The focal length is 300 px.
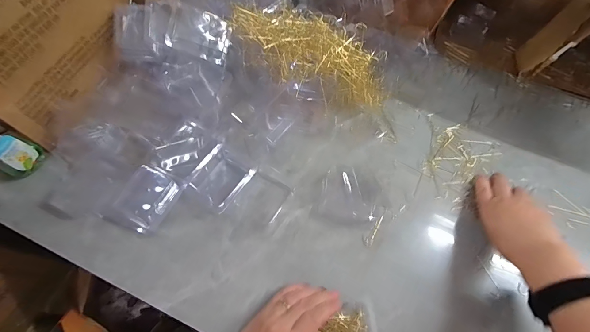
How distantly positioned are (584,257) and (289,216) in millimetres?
418

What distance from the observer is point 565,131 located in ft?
1.708

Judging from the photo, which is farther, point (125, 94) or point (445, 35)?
point (445, 35)

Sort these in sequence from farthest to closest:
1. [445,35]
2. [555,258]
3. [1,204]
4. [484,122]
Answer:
[445,35], [484,122], [1,204], [555,258]

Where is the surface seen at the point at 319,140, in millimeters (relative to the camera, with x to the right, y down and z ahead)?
(41, -42, 492)

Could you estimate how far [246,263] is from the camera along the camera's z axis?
0.405m

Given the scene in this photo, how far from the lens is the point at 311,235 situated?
1.393 ft

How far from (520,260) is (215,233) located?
368 millimetres

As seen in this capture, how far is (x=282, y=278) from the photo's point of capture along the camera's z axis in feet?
1.307

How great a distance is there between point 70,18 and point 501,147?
683 mm

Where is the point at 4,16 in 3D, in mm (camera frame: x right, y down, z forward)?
(-342, -176, 357)

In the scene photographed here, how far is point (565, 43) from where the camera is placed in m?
0.499

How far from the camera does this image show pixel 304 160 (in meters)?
0.477

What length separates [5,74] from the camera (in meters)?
0.382

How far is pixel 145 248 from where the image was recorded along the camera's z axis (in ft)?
1.335

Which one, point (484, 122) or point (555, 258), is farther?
point (484, 122)

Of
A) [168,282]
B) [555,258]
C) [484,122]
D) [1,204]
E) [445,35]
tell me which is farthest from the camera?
[445,35]

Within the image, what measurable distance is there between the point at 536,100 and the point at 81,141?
755 millimetres

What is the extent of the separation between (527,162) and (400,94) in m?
0.229

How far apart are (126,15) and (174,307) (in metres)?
0.457

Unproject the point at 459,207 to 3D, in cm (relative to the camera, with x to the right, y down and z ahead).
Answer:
(24.2, 6.1, 44.6)

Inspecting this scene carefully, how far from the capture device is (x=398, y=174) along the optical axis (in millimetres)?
472

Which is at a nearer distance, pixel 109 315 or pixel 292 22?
pixel 292 22
